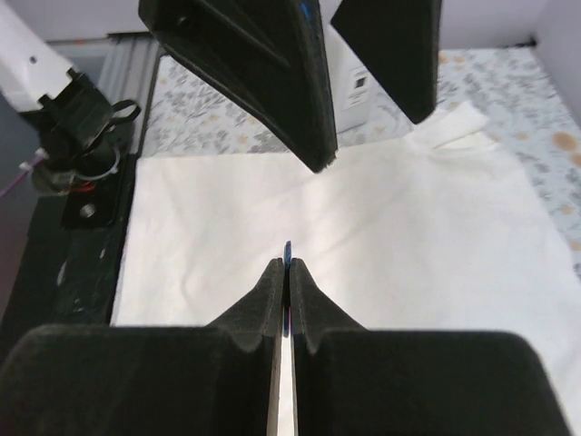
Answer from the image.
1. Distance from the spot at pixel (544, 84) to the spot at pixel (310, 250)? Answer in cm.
54.1 cm
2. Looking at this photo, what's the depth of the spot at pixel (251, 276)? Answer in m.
0.439 m
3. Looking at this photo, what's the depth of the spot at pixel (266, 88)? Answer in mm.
127 mm
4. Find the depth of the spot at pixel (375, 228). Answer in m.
0.474 m
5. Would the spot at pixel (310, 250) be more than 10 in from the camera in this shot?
yep
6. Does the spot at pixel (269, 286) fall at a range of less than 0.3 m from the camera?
yep
